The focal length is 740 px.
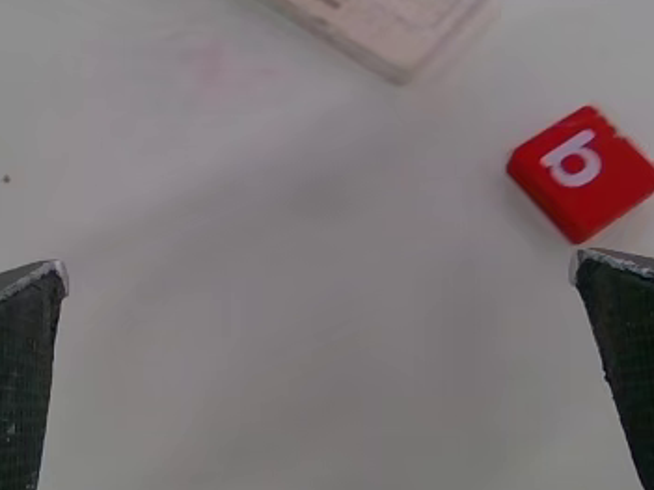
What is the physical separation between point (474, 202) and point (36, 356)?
137 mm

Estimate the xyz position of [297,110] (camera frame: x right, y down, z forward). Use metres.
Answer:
(-0.009, -0.038, 0.211)

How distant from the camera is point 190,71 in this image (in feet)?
0.702

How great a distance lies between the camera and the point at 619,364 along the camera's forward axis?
0.313 feet

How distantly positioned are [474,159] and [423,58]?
1.46 inches

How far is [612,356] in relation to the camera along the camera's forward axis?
0.098 meters

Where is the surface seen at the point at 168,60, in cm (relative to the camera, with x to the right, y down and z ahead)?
(-4.7, -5.5, 21.5)

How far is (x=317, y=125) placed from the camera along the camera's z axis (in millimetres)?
209

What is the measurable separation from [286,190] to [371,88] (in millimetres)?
43

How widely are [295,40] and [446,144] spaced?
0.185 ft

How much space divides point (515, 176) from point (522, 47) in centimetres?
4.6

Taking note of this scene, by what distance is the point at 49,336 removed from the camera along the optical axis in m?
0.095

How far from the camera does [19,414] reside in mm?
79

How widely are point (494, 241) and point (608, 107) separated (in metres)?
0.058

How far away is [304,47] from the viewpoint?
0.727 ft

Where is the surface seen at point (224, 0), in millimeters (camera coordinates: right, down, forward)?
(-32, -76, 227)

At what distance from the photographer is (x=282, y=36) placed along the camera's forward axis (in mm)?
223

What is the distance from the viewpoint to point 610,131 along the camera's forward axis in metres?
0.208
